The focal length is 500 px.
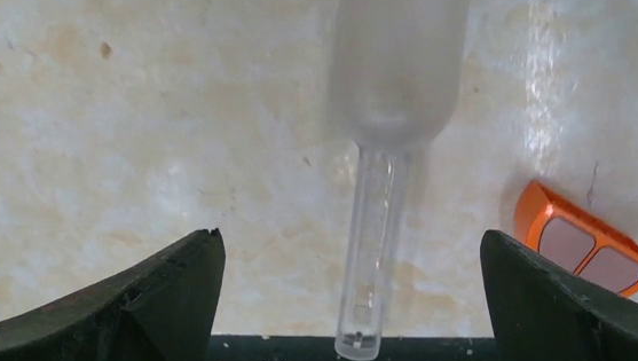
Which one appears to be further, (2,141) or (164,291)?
(2,141)

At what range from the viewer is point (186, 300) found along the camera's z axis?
12.1 centimetres

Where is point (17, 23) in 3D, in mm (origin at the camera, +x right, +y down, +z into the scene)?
(-157, -82, 269)

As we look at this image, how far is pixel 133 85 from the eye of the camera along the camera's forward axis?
0.880 ft

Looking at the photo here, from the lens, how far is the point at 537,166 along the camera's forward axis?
24.2 centimetres

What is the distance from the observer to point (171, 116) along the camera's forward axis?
270 mm

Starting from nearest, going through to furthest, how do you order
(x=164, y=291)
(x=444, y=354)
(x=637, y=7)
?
(x=164, y=291) < (x=637, y=7) < (x=444, y=354)

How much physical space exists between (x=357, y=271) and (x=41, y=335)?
0.703 ft

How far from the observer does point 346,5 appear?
23.5 centimetres

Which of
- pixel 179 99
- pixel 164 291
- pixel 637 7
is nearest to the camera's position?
pixel 164 291

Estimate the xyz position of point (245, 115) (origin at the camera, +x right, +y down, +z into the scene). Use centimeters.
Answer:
(-3.7, -3.4, 26.2)

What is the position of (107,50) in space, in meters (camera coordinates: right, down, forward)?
(-0.109, -0.067, 0.265)

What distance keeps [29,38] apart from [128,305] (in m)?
0.234

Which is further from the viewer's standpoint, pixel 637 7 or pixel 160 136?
pixel 160 136

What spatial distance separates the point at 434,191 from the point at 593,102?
89 millimetres

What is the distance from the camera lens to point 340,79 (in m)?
0.246

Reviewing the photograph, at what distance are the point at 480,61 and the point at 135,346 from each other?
196mm

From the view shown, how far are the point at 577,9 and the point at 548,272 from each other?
0.165m

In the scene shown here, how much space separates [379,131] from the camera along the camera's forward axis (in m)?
0.251

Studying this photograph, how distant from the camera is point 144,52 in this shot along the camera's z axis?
261mm

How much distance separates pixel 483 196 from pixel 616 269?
0.230 ft

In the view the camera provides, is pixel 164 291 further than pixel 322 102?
No

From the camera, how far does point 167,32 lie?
10.06 inches
